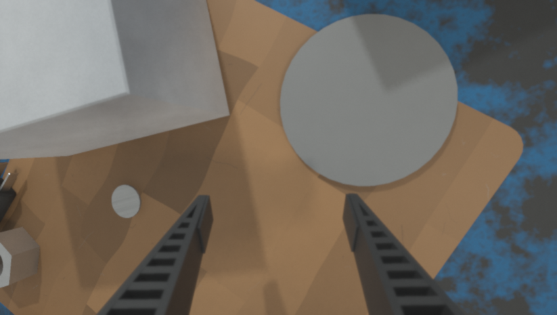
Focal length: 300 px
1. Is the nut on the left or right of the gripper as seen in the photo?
left
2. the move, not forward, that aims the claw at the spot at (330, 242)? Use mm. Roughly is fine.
right by 31 mm; down by 45 mm
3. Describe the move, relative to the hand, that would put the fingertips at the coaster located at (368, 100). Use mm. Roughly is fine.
right by 51 mm; up by 32 mm; forward by 51 mm
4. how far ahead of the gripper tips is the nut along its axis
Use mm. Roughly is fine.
about 44 mm
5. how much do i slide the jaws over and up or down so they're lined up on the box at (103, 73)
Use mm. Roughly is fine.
left by 62 mm; up by 62 mm
